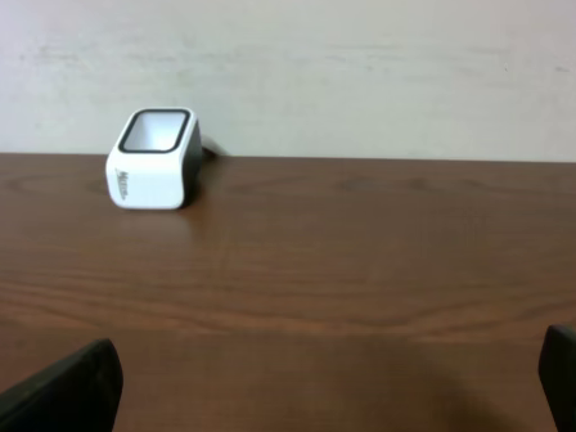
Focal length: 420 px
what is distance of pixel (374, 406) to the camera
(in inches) The camera is 10.3in from pixel (374, 406).
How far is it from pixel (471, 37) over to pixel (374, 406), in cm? I'd say 44.9cm.
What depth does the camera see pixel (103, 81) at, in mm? Approximately 590mm.
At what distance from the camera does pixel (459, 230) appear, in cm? 42.6cm.
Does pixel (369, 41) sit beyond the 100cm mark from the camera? no
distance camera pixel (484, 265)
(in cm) 37.6cm.
